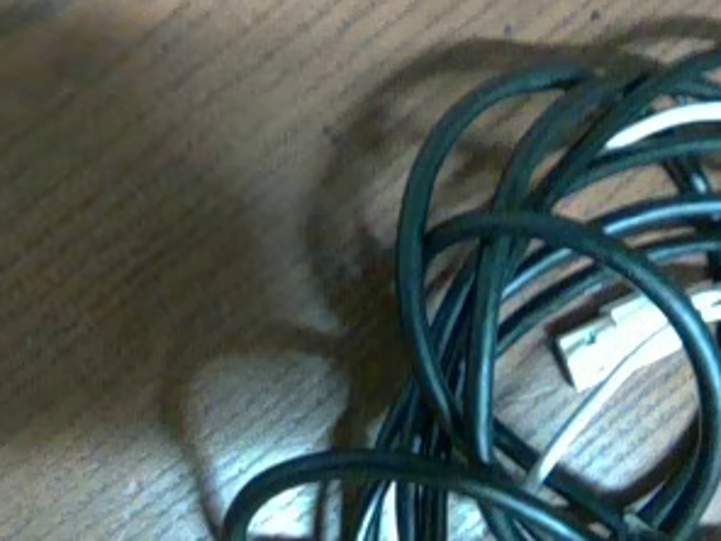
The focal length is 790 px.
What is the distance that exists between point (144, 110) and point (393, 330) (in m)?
0.064

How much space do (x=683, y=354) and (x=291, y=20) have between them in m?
0.109

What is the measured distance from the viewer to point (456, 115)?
14.0 centimetres

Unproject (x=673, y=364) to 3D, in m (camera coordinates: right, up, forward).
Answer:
(0.067, -0.020, 0.176)

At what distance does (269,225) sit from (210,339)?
0.97 inches

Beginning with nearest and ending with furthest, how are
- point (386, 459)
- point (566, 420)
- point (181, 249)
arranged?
point (386, 459), point (181, 249), point (566, 420)

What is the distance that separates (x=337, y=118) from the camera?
0.155 meters

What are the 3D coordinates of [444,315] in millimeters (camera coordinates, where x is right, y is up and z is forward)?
(15, -8, 141)

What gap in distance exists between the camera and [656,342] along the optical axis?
161mm

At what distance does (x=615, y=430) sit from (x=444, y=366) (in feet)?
0.183

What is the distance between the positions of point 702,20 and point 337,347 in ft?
0.347

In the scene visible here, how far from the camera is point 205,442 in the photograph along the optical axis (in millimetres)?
148

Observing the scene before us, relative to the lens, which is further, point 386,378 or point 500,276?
point 386,378

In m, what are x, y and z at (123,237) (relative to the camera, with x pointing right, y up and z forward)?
(-0.044, 0.006, 0.144)

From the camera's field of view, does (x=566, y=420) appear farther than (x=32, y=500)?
Yes

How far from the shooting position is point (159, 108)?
14.6cm

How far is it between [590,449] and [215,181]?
96 mm

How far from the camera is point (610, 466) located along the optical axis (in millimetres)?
171

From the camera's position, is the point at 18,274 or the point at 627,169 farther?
the point at 627,169

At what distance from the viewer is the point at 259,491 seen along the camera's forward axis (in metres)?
0.128

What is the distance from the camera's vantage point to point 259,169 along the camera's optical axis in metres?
0.151

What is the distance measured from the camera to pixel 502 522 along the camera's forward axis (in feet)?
0.449

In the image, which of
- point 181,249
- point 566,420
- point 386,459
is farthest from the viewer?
point 566,420
